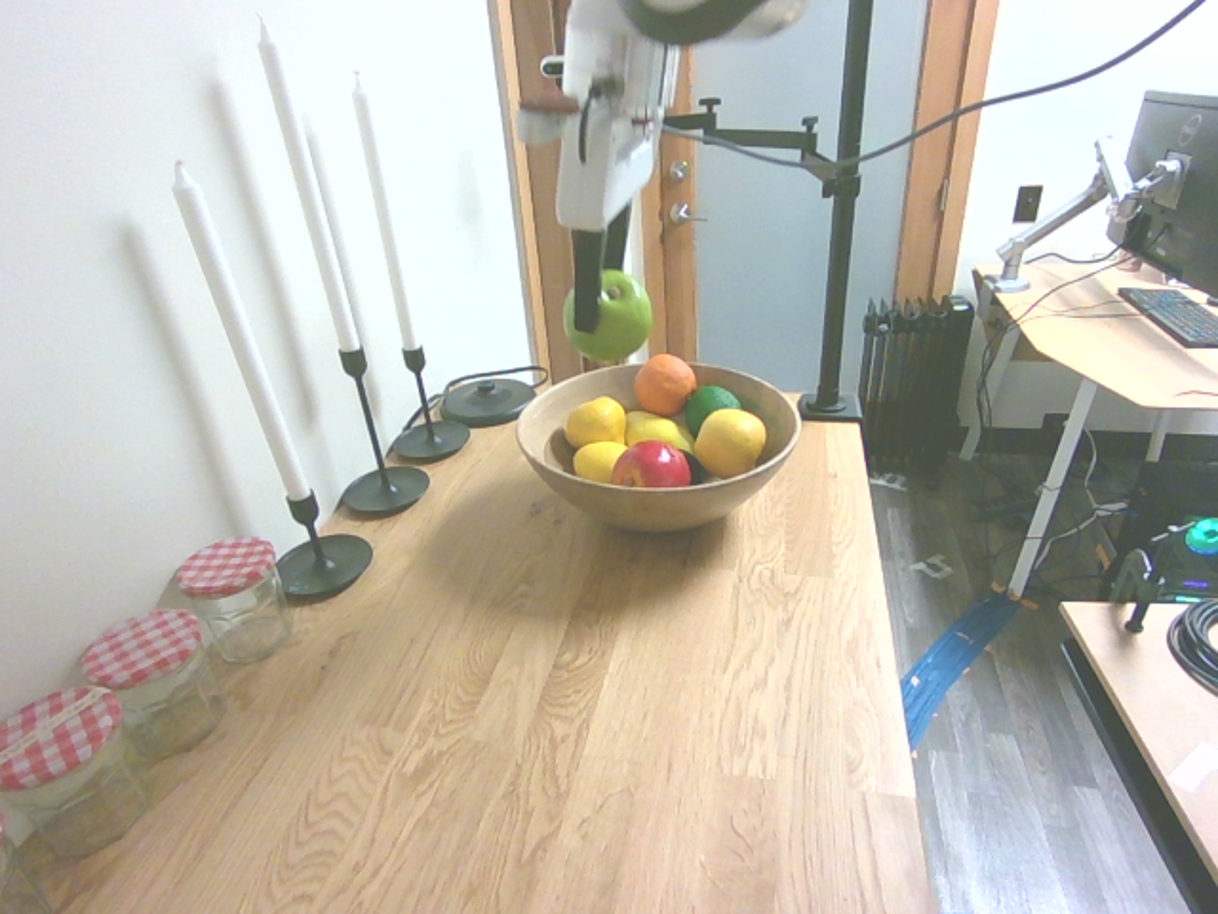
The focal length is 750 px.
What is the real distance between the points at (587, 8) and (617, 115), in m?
0.077
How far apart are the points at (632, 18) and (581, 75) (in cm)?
11.0
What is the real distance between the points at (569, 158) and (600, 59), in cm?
8.0
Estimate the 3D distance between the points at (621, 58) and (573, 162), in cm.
8.5
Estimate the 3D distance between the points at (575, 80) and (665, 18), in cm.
14.2
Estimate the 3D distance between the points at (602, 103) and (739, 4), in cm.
14.0
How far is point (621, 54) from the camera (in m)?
0.535
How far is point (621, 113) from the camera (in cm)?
54.4
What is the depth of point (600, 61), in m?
0.540
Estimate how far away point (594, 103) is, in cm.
51.9
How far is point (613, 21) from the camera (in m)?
0.526
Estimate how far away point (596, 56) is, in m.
0.539
